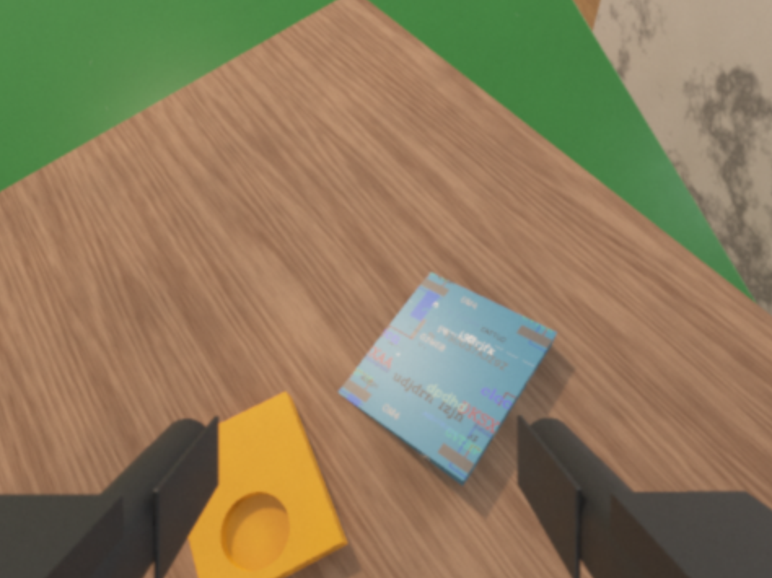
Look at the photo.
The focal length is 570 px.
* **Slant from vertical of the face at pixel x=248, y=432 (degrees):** 90°
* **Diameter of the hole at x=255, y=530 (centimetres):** 2.9 cm
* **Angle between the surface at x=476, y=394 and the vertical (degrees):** 78°
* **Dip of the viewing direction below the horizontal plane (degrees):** 64°
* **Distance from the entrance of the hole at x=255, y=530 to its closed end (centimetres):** 0.7 cm
